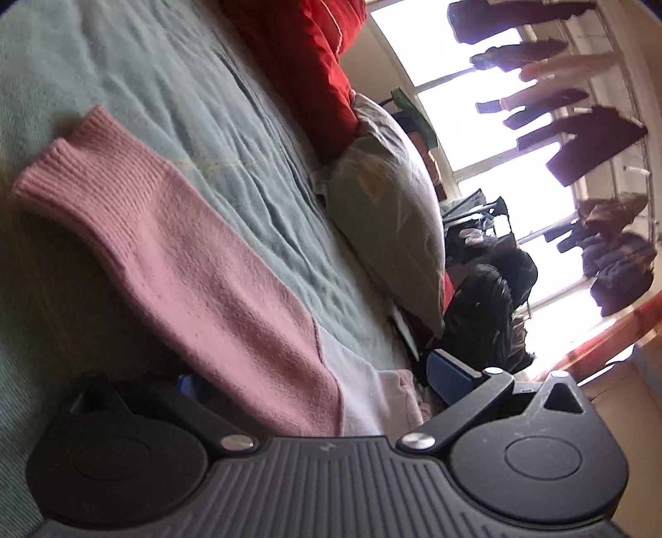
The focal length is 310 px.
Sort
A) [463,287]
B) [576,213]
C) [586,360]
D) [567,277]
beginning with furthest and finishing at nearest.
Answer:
1. [567,277]
2. [576,213]
3. [586,360]
4. [463,287]

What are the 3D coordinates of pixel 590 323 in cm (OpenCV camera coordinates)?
(231.5, 39.0, 195.5)

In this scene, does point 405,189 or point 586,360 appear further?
point 586,360

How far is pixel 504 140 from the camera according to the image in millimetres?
2081

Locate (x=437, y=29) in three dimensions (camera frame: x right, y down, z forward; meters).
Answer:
(0.859, -1.952, 1.695)

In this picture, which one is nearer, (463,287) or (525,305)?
(463,287)

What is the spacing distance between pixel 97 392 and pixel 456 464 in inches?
3.86

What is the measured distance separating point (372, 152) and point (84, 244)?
57.1cm

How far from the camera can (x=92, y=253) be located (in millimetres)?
89

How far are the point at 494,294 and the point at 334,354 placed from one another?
675mm

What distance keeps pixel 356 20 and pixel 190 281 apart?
973 millimetres

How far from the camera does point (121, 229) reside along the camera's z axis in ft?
0.308

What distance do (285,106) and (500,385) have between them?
0.589 metres

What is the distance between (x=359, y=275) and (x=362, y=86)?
2.024m

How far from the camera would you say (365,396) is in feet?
0.925

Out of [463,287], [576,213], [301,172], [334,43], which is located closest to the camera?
[301,172]

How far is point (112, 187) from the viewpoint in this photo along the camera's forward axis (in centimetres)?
9.4

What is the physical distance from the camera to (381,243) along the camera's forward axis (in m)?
0.544

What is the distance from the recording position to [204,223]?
0.150m

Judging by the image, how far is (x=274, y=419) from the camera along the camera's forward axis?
13.7 centimetres

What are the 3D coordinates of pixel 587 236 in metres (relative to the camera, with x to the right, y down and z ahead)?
(2.026, -0.336, 1.747)

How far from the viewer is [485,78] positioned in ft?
6.019

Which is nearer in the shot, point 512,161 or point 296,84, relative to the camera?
point 296,84
